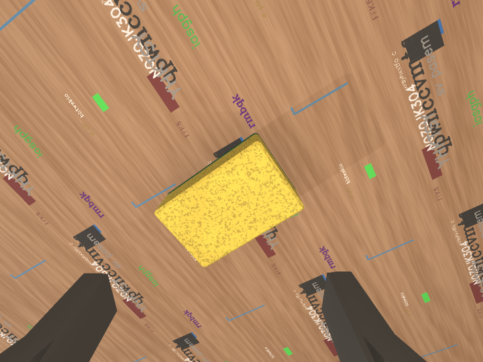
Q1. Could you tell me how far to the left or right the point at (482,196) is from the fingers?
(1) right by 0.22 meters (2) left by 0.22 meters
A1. (1)

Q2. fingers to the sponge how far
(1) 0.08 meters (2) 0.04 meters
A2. (1)

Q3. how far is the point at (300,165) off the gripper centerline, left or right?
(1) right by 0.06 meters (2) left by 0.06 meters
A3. (1)

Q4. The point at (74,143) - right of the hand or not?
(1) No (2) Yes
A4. (1)

